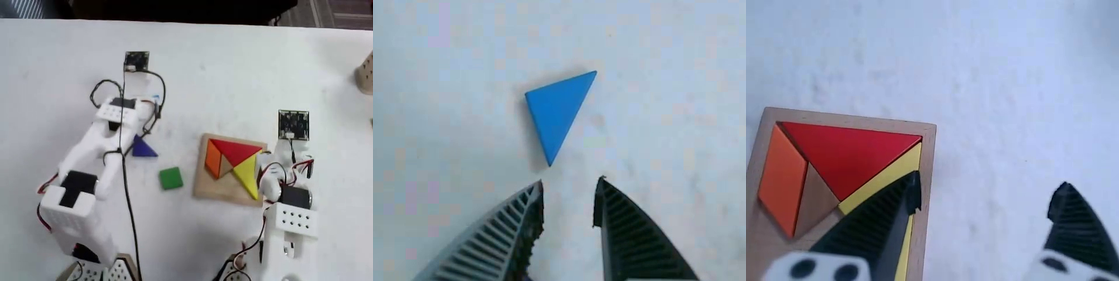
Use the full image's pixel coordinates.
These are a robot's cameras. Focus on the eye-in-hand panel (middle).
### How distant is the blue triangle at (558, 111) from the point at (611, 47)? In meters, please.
0.040 meters

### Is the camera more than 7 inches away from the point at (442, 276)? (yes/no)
no

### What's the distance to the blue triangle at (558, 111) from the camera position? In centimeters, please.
13.2 centimeters

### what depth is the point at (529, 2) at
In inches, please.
5.5 inches

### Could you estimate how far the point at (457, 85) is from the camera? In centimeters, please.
13.7 centimeters

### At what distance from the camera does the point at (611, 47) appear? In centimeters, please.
14.3 centimeters

